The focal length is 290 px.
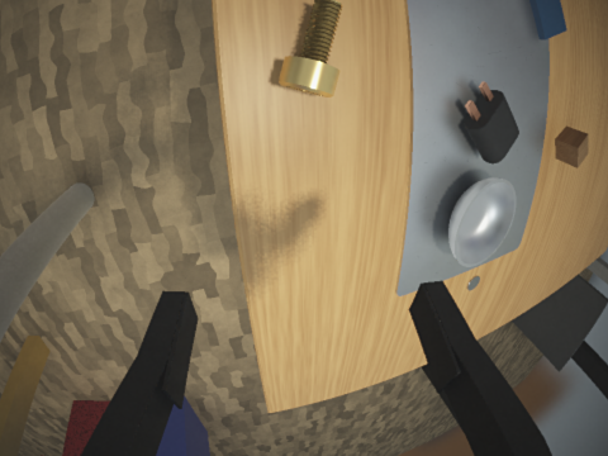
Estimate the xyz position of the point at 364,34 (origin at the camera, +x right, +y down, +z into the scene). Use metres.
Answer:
(0.040, -0.119, 0.152)

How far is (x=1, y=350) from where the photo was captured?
774 mm

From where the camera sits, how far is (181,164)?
29.04 inches

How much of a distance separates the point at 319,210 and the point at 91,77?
29.76 inches

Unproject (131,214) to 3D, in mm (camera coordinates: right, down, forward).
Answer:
(-504, -39, 752)

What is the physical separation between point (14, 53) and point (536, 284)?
1.332 m

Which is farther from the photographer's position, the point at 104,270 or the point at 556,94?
the point at 104,270

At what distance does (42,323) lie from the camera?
31.42 inches

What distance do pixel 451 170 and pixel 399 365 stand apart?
26.0 cm

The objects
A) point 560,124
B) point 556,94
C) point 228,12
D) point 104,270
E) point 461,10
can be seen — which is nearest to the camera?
point 228,12

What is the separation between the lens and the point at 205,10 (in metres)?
0.568

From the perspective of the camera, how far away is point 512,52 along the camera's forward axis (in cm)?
18.1

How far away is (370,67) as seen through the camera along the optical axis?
6.41 inches

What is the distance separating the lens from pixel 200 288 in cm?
93.9

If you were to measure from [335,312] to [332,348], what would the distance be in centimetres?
5.4

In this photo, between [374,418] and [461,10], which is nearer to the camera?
[461,10]

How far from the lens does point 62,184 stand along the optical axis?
637mm

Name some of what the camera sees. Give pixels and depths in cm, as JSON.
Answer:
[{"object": "bolt", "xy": [316, 50], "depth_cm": 13.1}, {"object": "bowl", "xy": [481, 221], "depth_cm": 25.0}, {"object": "plug", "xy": [490, 124], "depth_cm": 17.7}, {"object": "block", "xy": [571, 146], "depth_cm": 23.0}, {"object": "coin", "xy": [473, 283], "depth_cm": 30.5}]
